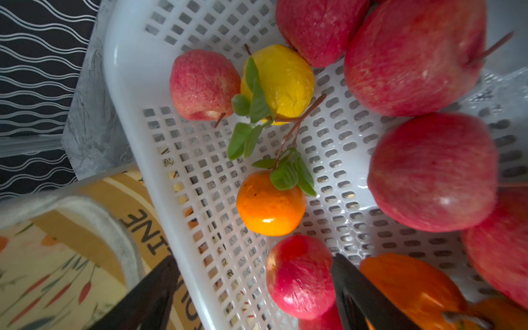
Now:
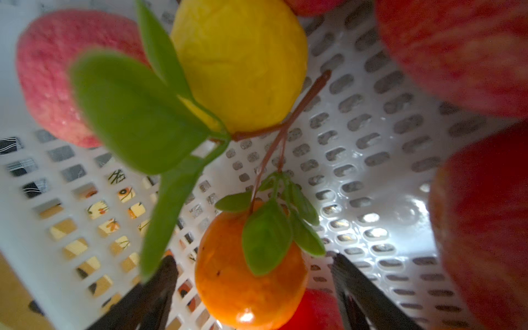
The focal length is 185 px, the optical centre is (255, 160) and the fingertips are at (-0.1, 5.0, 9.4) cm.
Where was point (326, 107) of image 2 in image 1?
[323, 114]
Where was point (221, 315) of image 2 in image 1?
[255, 217]
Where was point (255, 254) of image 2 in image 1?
[278, 181]
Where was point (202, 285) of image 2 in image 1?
[244, 202]
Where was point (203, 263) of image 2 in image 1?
[245, 191]
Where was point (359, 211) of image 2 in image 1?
[338, 179]
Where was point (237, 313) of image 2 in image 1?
[264, 215]
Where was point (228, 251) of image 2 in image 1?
[261, 184]
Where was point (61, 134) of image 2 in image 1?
[186, 108]
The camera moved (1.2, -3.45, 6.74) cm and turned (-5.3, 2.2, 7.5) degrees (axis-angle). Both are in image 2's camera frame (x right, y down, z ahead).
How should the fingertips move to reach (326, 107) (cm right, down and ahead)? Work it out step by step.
Same point in image 1: (323, 114)
Lens distortion: small, but non-square pixels can throw off triangulation
Estimated depth ≈ 9.1 cm
Right of the camera = (x − centre x) × depth / focal length = (326 − 255) × 9.1 / 185 = 3.5 cm
Down from the camera = (y − centre y) × depth / focal length = (107 − 160) × 9.1 / 185 = -2.6 cm
From the fingertips = (right, down, depth) − fingertips = (3.5, -2.6, 9.1) − (-0.1, 5.0, 9.4) = (3.6, -7.6, -0.3) cm
If I closed now, would that point be between the fingertips? no
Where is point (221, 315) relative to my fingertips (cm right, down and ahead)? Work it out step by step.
Same point in image 1: (255, 217)
Lens distortion: small
Without the rotation = (255, 217) rotated by (5.3, -2.2, -7.5) degrees = (254, 199)
Parallax in y = 199 − 315 = -116 px
Pixels from centre = 199 − 160 = 39 px
Depth = (focal length × move down − pixels from centre × move ahead) / parallax = (185 × (-3.45) − 39 × 6.74) / (-116) = (-638.25 − 262.86) / (-116) = -901.11 / (-116) = 7.8 cm
Right of the camera ≈ -1.4 cm
Down from the camera ≈ 6.1 cm
From the fingertips = (right, down, depth) − fingertips = (-1.4, 6.1, 7.8) − (-0.1, 5.0, 9.4) = (-1.3, 1.1, -1.6) cm
If I closed now, would that point be between the fingertips? yes
